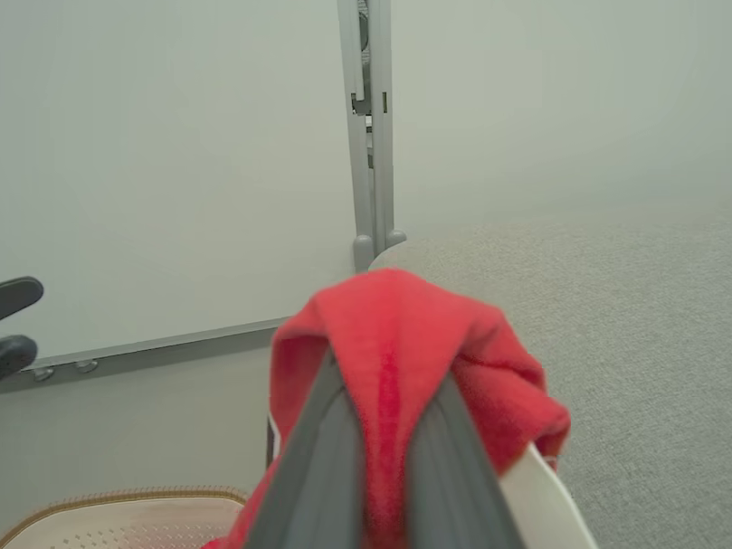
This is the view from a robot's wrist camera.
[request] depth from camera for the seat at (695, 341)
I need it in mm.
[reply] 339
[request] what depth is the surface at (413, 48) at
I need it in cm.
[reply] 72.4
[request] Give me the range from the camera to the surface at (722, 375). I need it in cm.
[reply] 30.8
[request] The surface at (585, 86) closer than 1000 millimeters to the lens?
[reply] Yep
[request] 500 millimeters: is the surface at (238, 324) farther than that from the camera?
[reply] Yep
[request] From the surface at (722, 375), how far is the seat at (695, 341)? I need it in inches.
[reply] 1.5
